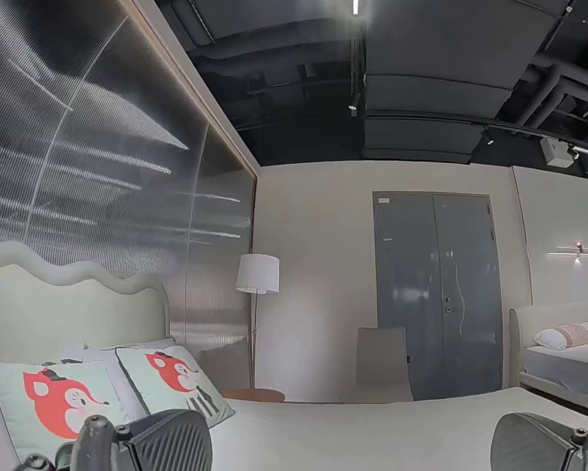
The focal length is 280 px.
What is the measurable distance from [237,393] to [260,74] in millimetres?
3384

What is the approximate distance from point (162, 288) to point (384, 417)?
136.3 centimetres

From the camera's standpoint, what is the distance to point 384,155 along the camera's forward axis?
3.073 m

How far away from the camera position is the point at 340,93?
3313 millimetres

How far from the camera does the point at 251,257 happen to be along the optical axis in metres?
2.236

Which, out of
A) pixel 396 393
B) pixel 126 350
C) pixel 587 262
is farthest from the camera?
pixel 587 262

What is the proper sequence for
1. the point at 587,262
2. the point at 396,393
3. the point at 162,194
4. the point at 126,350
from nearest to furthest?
1. the point at 126,350
2. the point at 396,393
3. the point at 162,194
4. the point at 587,262

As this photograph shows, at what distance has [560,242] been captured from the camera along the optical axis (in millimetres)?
2317

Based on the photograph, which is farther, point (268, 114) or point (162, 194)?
point (268, 114)

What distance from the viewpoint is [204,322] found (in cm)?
200.3

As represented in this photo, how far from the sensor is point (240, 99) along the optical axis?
3567 mm

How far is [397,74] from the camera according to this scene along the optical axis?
191.2cm

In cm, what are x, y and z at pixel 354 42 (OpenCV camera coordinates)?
(33.8, -138.5, 165.0)

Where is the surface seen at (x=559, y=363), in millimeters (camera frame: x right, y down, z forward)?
(2176, 990, 1344)

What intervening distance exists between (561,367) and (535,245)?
1.643m

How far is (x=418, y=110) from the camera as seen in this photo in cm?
228.2

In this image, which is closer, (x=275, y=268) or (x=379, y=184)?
(x=275, y=268)

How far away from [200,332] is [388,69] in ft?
8.043

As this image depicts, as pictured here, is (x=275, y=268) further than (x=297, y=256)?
No

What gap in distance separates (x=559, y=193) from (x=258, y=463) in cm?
427.2

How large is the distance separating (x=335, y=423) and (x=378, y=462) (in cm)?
35.1

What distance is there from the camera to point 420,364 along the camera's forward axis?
239.4 centimetres

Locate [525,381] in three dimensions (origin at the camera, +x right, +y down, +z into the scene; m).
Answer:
(2.284, 1.409, 1.785)
